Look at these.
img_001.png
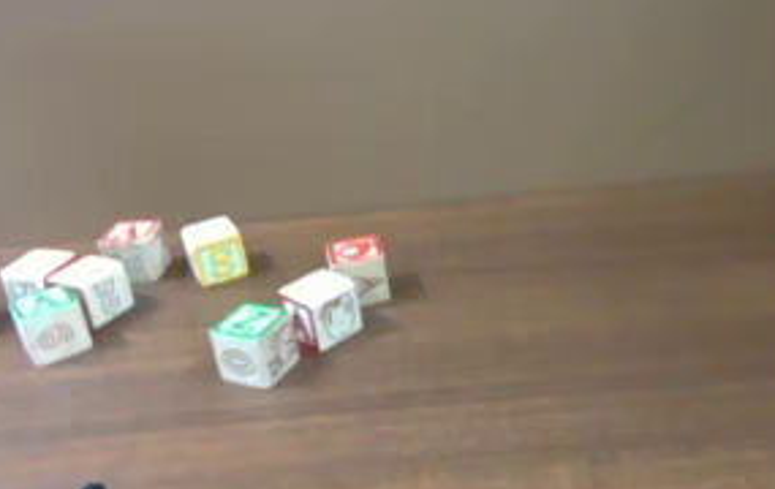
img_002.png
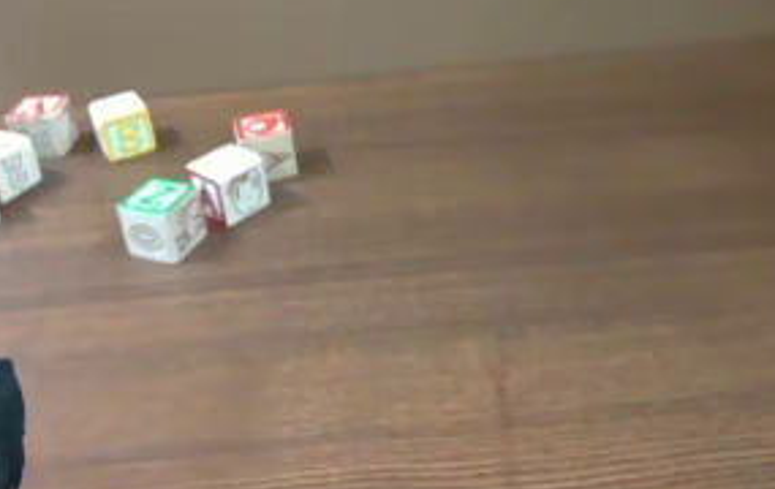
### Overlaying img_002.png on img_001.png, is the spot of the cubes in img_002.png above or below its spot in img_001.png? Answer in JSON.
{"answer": "above"}

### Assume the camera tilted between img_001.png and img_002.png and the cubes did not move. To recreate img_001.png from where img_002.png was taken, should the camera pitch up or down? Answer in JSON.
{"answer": "up"}

